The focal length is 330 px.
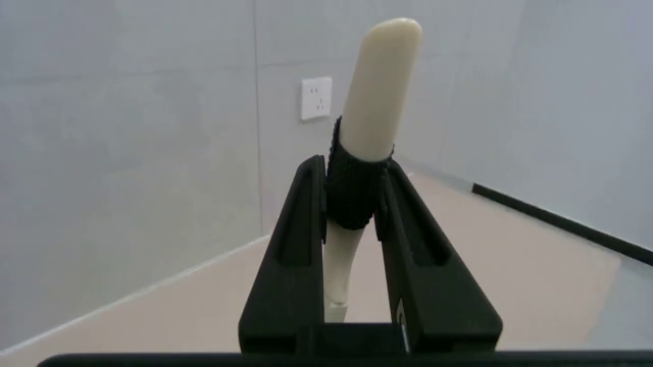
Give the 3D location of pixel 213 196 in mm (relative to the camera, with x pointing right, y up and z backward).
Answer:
(-194, -14, -590)

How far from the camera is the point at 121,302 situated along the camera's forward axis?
56.1 cm

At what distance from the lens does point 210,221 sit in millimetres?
610

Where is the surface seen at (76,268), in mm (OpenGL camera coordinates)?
(-365, -119, -488)

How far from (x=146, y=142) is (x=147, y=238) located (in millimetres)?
166

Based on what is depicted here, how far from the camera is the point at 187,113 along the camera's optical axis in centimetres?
49.3

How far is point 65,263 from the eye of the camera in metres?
0.47

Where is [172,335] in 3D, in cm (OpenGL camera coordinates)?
(-23.8, -23.5, -52.5)

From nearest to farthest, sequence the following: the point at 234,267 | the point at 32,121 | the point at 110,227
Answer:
the point at 32,121 → the point at 110,227 → the point at 234,267

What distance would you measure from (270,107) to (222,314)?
0.37 metres

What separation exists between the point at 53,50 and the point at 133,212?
236 mm

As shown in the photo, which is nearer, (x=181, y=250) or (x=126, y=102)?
(x=126, y=102)

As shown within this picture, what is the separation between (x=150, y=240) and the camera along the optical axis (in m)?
0.55

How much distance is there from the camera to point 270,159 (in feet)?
2.11

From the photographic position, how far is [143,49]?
1.381ft

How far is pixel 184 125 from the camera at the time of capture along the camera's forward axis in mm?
498

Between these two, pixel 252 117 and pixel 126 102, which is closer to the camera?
pixel 126 102

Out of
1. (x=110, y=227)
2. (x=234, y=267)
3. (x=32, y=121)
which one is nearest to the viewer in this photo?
(x=32, y=121)

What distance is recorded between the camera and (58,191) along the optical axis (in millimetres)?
427

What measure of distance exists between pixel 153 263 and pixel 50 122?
0.904ft

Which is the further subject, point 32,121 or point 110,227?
point 110,227

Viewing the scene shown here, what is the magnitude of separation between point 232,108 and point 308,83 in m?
0.16

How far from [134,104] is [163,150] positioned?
3.06 inches
